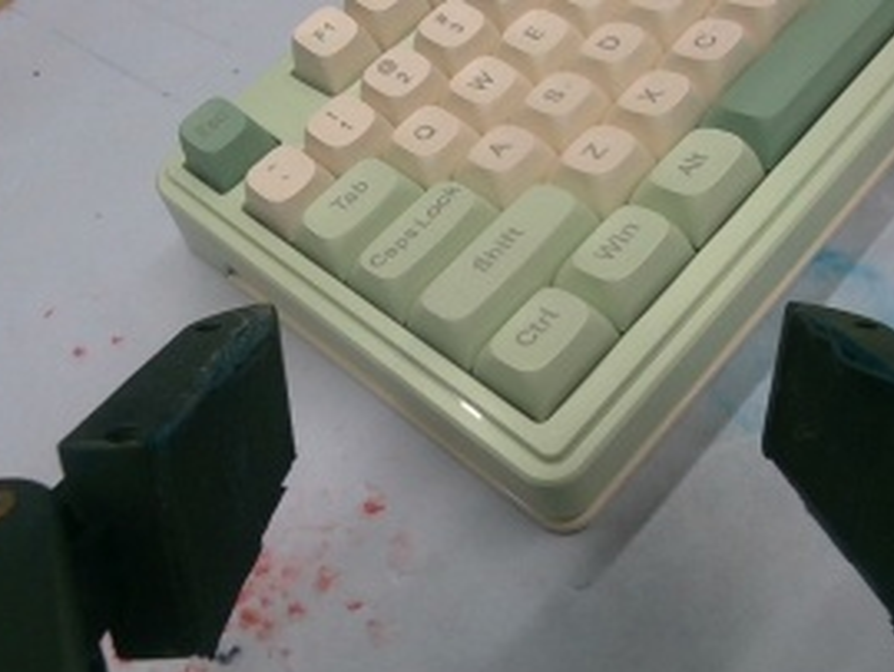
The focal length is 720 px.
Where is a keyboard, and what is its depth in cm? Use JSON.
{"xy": [521, 190], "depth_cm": 15.2}
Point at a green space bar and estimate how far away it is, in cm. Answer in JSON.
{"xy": [789, 87], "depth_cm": 14.5}
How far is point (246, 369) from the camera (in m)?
0.093
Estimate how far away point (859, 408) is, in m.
0.088
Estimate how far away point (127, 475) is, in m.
0.072
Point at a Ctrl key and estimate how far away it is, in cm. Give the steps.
Location: (547, 345)
Opposite edges: (505, 396), (584, 306)
Size in pixels = sqrt((584 - 505)**2 + (396 - 306)**2) = 120 px
True size ~ 2.1 cm
Distance = focal length * true size / size in pixels = 720 * 2.1 / 120 = 12.6 cm
